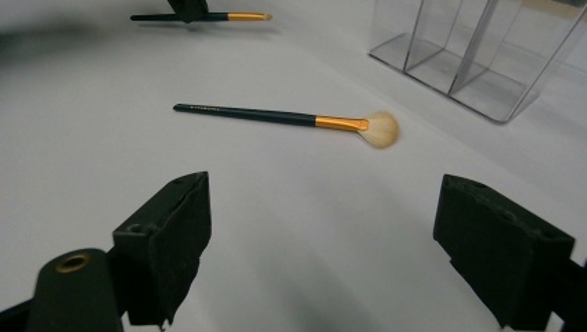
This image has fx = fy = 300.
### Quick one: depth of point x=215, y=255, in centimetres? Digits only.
15.4

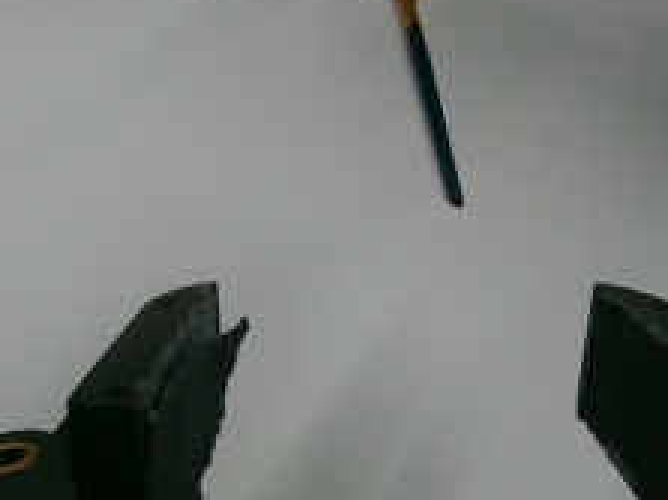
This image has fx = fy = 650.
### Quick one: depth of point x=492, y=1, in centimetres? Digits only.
35.1

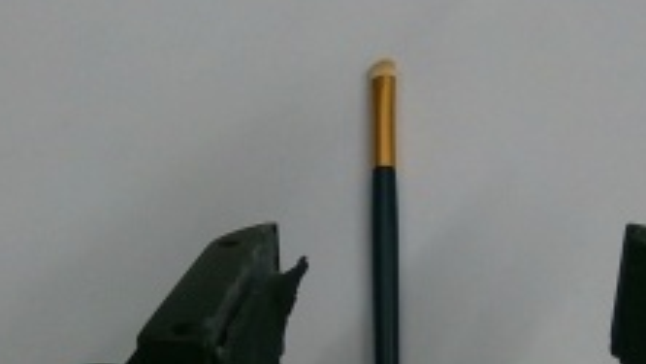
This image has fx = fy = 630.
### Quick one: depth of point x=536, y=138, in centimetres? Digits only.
20.9

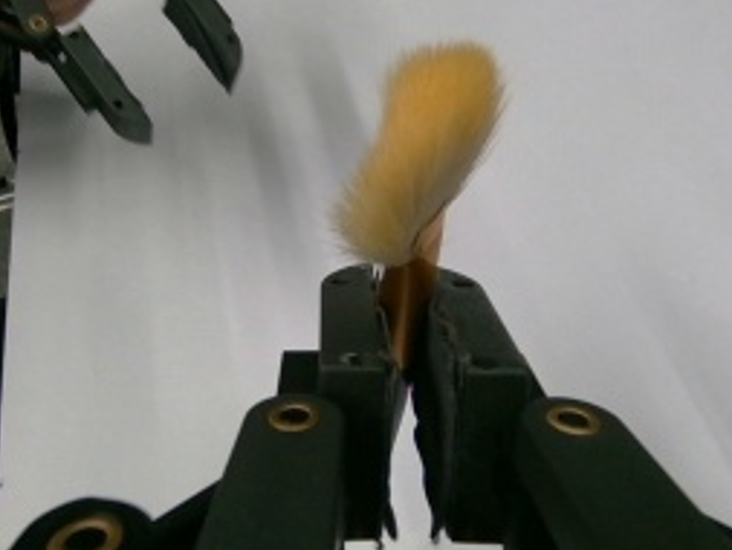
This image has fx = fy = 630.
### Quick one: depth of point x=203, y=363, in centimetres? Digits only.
27.1

